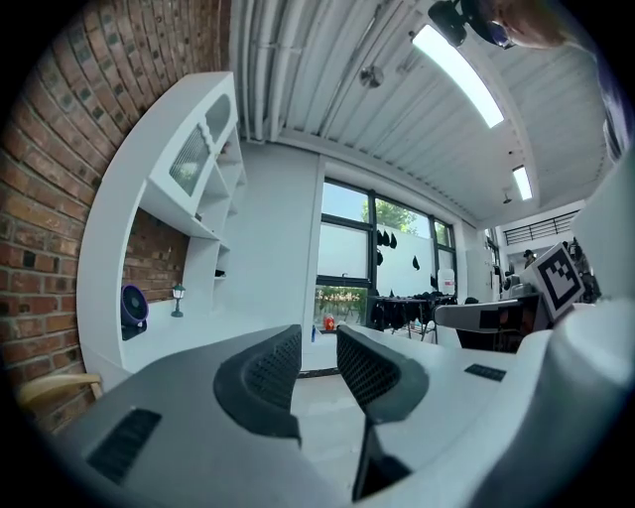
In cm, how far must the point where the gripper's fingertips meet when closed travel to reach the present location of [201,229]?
88.0

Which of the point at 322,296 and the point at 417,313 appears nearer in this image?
the point at 417,313

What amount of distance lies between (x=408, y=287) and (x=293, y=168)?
2.572 metres

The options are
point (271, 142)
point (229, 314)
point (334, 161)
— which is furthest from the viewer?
point (334, 161)

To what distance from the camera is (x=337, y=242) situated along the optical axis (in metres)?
2.042

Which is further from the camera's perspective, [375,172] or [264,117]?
[375,172]

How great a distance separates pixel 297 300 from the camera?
1.422 m

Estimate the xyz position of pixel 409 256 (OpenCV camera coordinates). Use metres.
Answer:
(1.608, 0.111, 2.460)

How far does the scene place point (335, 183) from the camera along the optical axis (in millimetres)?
2217

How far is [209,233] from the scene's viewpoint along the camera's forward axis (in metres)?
0.758

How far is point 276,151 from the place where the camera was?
64.79 inches

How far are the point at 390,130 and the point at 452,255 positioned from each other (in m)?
3.253

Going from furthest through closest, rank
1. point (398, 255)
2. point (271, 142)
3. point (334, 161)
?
point (398, 255)
point (334, 161)
point (271, 142)

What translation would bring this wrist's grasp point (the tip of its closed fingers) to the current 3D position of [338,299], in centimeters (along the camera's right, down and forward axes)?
(24.6, 59.6, 181.4)

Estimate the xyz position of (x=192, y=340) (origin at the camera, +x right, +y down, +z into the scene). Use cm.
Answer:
(-102.9, 73.7, 89.1)

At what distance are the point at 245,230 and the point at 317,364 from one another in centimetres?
156.7

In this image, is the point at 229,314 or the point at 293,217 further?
the point at 293,217

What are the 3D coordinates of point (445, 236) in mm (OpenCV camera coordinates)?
(3090, -336, 3030)

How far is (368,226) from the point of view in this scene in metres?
2.215

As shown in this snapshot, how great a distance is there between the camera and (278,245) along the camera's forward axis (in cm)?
145.4

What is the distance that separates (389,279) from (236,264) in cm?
212.9

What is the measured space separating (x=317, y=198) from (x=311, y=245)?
573 mm

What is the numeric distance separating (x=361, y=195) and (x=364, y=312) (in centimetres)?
182.7

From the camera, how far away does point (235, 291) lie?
1244 mm

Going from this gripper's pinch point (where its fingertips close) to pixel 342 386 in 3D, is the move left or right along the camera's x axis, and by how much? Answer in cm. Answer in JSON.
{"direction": "right", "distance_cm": 21.8}

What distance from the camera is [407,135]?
1500 mm

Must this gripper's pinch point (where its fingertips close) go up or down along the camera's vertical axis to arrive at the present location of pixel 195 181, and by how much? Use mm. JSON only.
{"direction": "up", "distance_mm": 339}
